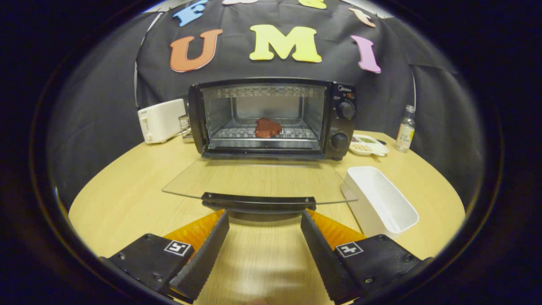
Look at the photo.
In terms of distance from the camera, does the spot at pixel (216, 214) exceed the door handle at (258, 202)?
No
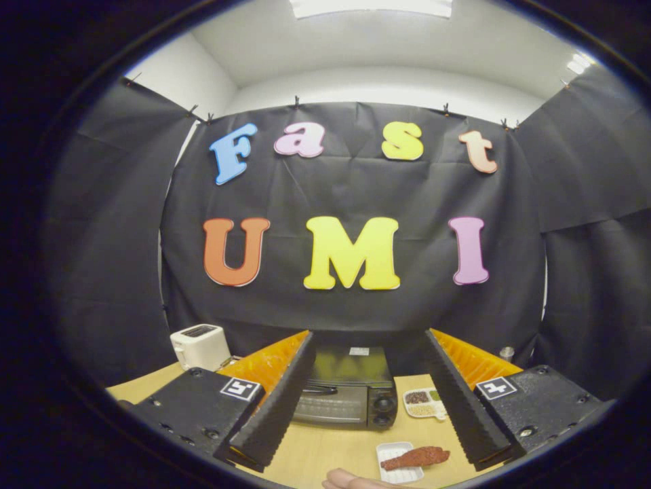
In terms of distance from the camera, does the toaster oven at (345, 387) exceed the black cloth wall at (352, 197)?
No
